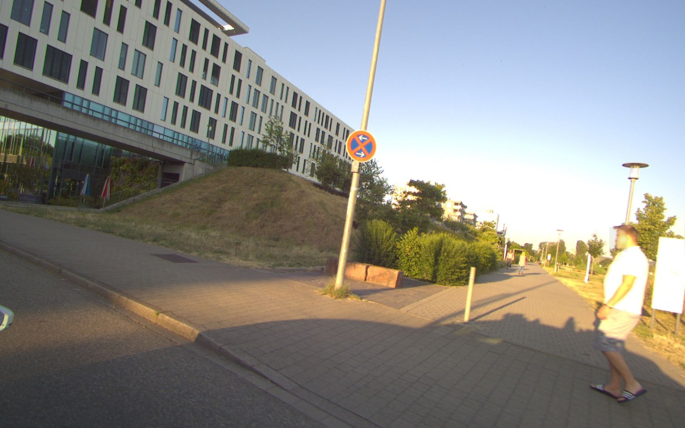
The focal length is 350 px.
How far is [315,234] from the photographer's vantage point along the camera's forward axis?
19.4 m

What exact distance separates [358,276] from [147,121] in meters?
40.5

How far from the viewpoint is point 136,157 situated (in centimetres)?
3526

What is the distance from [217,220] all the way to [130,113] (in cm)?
2567

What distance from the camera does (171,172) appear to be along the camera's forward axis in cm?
3313

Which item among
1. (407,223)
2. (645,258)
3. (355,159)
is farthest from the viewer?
(407,223)

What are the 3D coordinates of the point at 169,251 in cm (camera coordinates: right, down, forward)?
(-475, 73, 957)

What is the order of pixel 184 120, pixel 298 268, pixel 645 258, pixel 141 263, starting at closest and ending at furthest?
pixel 645 258 < pixel 141 263 < pixel 298 268 < pixel 184 120

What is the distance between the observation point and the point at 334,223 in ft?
67.3

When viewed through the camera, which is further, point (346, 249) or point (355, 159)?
point (346, 249)

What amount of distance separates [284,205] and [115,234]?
12.0 meters

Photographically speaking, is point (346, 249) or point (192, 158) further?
point (192, 158)

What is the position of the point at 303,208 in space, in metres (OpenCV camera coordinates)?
(-2.59, -0.93, 22.64)

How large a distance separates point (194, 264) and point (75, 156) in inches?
1727

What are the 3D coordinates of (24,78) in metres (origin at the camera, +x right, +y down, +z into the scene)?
(-27.91, -12.21, 30.72)

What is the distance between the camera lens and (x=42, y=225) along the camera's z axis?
11824 millimetres

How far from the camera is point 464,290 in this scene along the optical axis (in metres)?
10.0

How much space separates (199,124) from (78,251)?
42913 millimetres

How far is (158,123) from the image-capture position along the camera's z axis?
41.4 meters

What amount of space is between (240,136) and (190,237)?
4276 cm

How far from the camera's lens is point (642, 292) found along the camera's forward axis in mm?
3563

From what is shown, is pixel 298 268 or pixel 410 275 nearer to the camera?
pixel 298 268

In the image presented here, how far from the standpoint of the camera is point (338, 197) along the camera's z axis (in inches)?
1277
